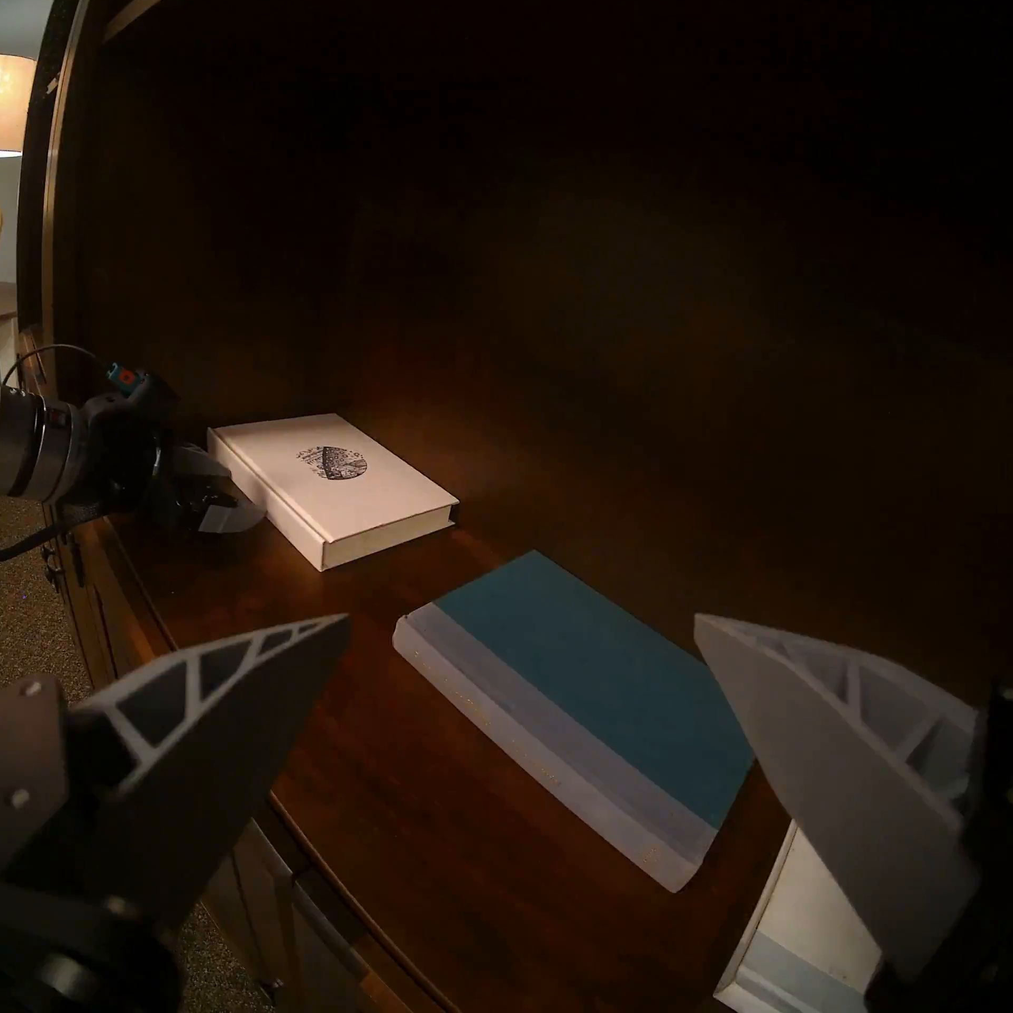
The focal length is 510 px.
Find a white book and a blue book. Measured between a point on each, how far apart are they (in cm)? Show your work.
White book: pixel (332, 489), depth ≈ 48.6 cm
Blue book: pixel (614, 719), depth ≈ 32.7 cm
Gap in the image plane ≈ 28.4 cm
Depth gap = 48.6 − 32.7 = 15.9 cm
Distance = √(gap in the image plane² + depth gap²) = √(28.4² + 15.9²) = 32.5 cm
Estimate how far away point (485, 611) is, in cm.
39.0
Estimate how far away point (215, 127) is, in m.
0.40
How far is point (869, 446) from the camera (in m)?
0.30
